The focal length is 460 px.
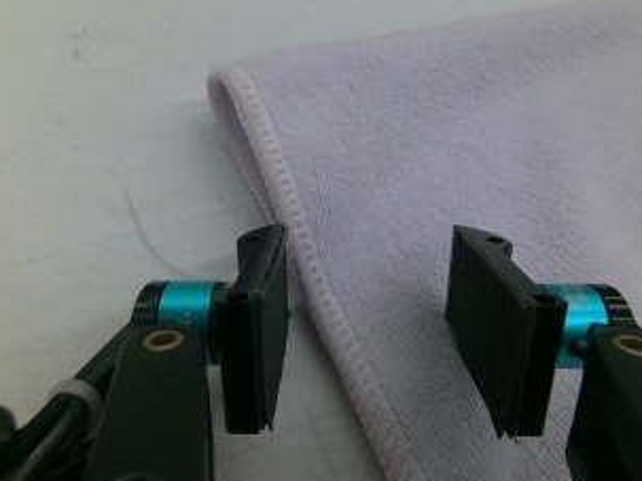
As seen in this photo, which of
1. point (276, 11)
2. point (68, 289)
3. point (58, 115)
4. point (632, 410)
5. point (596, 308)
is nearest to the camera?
point (632, 410)

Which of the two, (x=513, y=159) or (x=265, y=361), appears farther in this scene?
(x=513, y=159)

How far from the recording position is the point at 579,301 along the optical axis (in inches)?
3.04

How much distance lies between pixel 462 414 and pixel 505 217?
56 millimetres

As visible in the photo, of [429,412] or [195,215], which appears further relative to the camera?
[195,215]

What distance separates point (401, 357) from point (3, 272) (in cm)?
9.0

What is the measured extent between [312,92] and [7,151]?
8.2 centimetres

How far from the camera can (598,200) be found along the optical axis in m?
0.135

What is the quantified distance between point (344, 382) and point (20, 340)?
0.069m

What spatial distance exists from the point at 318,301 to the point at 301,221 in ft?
0.057

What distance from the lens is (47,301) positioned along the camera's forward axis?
10.2cm

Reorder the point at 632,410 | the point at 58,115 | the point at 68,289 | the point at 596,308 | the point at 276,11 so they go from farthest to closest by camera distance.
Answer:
1. the point at 276,11
2. the point at 58,115
3. the point at 68,289
4. the point at 596,308
5. the point at 632,410

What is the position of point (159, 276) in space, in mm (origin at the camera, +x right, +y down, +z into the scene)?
(-38, 9, 110)

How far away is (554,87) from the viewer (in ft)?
0.536

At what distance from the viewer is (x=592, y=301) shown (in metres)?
0.077

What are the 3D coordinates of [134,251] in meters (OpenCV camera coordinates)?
(-0.045, 0.003, 0.112)

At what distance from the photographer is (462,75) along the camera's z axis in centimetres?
14.8

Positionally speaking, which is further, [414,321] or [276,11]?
[276,11]

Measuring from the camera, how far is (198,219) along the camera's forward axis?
4.70 inches

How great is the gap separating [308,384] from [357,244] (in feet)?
0.107

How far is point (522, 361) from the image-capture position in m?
0.070

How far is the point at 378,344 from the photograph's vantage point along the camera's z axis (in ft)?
0.298

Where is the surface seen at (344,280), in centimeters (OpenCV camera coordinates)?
(0.5, 0.8, 9.6)
